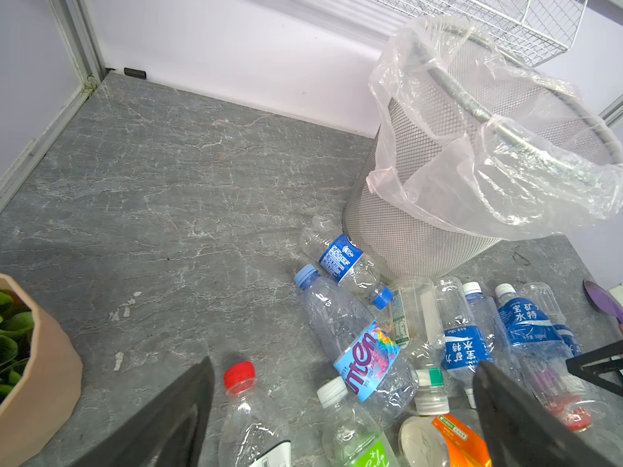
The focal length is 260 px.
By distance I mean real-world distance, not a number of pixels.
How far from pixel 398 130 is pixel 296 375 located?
29.0cm

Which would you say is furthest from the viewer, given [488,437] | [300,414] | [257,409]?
[300,414]

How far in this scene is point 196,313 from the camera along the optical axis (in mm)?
340

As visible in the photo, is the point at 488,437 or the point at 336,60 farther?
the point at 336,60

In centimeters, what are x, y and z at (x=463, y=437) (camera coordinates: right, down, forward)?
(17.4, 21.8, 28.7)

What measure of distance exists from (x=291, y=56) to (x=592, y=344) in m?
0.812

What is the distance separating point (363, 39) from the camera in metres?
0.512

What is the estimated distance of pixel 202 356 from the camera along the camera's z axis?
317mm

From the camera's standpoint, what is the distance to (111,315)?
320mm

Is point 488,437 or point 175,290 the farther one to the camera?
point 175,290

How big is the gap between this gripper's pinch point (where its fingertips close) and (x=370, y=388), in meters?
0.232

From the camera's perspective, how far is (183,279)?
35.8 cm

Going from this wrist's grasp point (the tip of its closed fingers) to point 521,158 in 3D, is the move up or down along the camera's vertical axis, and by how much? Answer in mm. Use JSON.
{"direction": "up", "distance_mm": 105}

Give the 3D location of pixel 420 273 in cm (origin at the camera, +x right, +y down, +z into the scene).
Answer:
(16.5, 5.5, 38.1)

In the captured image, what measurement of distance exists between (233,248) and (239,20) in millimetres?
400

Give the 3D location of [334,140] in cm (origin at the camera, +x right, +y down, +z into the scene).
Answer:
(5.6, -20.1, 60.1)

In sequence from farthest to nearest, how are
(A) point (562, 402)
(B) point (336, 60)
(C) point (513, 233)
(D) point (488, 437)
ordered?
(B) point (336, 60), (A) point (562, 402), (C) point (513, 233), (D) point (488, 437)

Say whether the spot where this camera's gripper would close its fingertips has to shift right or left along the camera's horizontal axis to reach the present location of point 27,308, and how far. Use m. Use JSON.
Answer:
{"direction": "left", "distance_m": 0.225}

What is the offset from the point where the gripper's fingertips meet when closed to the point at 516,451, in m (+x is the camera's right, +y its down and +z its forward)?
(0.049, 0.007, -0.026)

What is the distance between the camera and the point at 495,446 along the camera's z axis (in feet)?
0.253

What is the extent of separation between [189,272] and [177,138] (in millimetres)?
248

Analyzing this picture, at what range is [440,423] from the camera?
12.09 inches

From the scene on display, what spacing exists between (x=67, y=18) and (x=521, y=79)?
2.351 feet

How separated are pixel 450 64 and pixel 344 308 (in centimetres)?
35.3

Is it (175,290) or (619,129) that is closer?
(175,290)

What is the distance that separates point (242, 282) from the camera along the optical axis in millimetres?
373

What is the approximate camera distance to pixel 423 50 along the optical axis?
0.226 metres
